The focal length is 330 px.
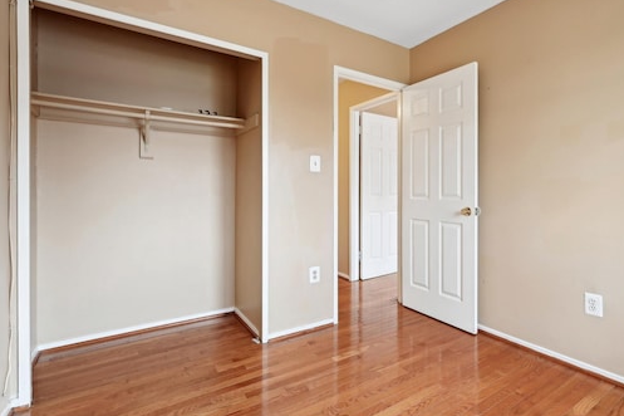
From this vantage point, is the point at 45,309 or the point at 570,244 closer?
the point at 570,244

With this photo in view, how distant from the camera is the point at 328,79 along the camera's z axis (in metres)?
2.60

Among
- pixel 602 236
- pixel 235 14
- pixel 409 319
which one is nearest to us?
pixel 602 236

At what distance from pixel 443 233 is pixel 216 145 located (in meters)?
2.05

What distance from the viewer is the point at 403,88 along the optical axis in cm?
296

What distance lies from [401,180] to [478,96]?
3.22 feet

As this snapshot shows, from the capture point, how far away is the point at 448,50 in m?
2.65

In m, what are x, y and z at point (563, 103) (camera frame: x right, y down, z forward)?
(1.59, -0.66, 1.91)

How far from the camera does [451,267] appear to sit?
2.58 m

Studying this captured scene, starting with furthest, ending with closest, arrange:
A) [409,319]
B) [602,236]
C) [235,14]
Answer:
[409,319]
[235,14]
[602,236]

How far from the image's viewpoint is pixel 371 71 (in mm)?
2807

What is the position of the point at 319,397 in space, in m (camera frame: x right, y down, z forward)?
(0.05, 0.99, 1.78)

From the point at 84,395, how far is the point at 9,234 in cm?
91

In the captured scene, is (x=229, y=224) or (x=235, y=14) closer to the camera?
(x=235, y=14)

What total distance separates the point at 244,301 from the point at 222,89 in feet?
5.95

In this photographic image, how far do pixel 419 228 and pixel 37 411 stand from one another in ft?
8.72

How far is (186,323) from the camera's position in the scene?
281 cm

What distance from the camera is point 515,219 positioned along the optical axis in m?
2.23

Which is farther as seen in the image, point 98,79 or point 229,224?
point 229,224

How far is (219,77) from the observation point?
9.43 ft

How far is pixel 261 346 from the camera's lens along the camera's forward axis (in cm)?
239

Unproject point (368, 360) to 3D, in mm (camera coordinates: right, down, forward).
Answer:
(377, 976, 2148)

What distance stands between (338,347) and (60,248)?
2010mm
